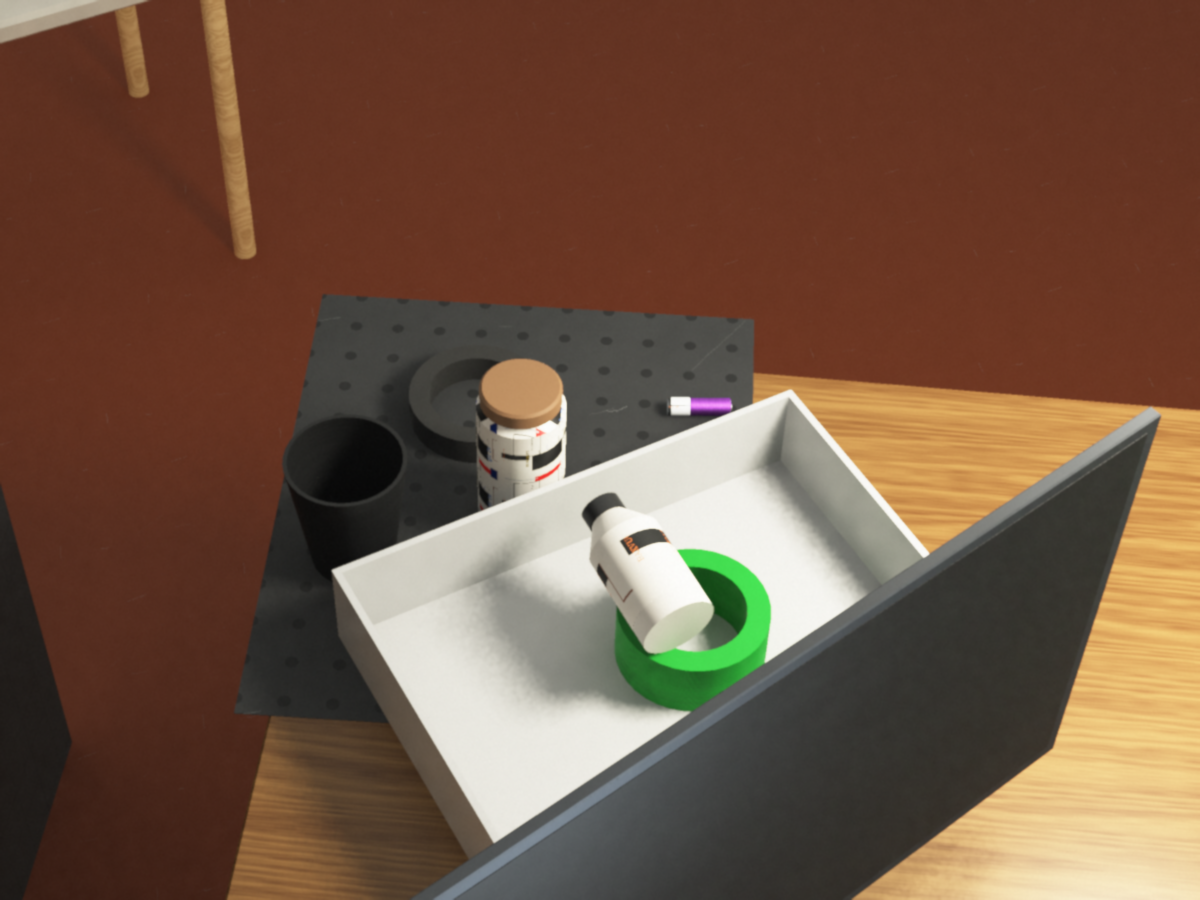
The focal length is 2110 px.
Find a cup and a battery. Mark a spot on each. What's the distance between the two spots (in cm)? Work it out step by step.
Cup: pixel (346, 475), depth: about 156.3 cm
Battery: pixel (699, 406), depth: about 167.2 cm
Difference in the image plane: about 27.2 cm
Depth difference = 167.2 - 156.3 = 10.9 cm
Total distance = sqrt(difference in the image plane^2 + depth difference^2) = sqrt(27.2^2 + 10.9^2) = 29.3 cm
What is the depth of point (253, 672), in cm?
150.1
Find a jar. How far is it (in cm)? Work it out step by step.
Location: (519, 431)
Edge pixels: (521, 359), (521, 495)
Size in the image = 495 - 359 = 136 px
Actual size: about 10.0 cm
Depth = focal length * actual size / size in the image = 2110 * 10.0 / 136 = 155.1 cm
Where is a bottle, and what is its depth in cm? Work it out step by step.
Location: (645, 575)
Edge pixels: (594, 498), (687, 640)
Size in the image = sqrt((687 - 594)^2 + (640 - 498)^2) = 170 px
Actual size: about 12.0 cm
Depth = focal length * actual size / size in the image = 2110 * 12.0 / 170 = 148.9 cm
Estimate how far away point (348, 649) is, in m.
1.511
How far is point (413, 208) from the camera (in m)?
2.824
